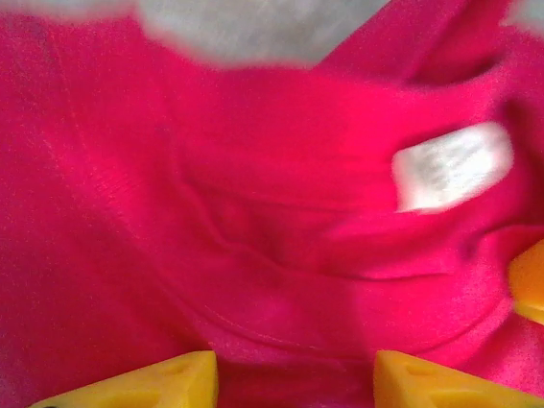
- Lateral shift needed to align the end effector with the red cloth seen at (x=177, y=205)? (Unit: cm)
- 4.0cm to the left
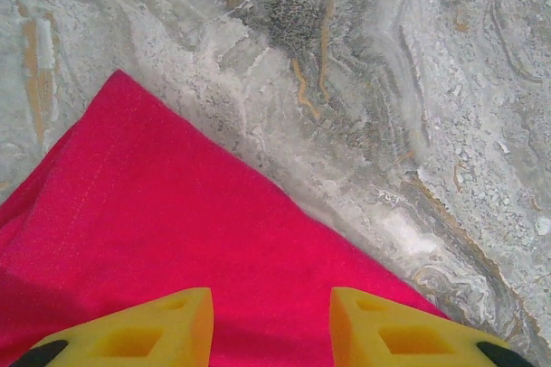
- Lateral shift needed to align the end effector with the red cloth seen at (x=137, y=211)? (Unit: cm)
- 5.6cm to the left
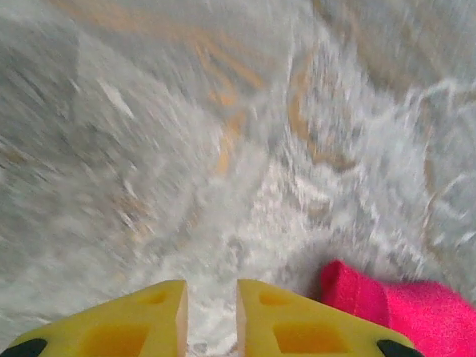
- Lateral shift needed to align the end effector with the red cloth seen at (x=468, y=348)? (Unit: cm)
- 14.2cm to the right
